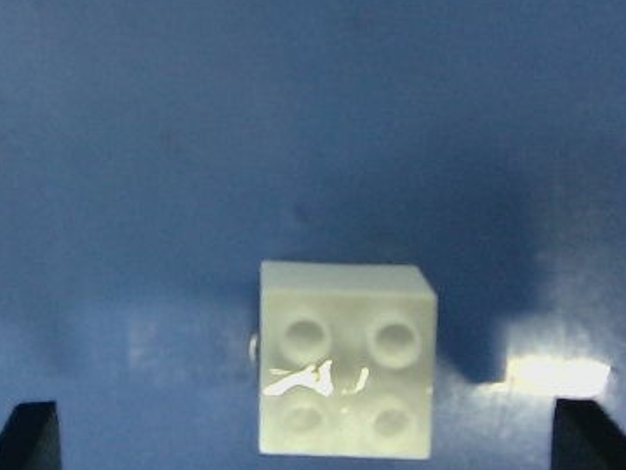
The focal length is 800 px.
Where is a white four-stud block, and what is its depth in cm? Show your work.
Pixel: (348, 328)
Edges: (343, 455), (349, 265)
Size in pixels = √((349 - 343)² + (455 - 265)²) = 190 px
Physical size ≈ 3.6 cm
Depth = focal length × physical size / size in pixels = 800 × 3.6 / 190 = 15.2 cm
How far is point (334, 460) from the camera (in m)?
0.18
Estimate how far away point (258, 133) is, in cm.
16.9
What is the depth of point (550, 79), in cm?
16.6
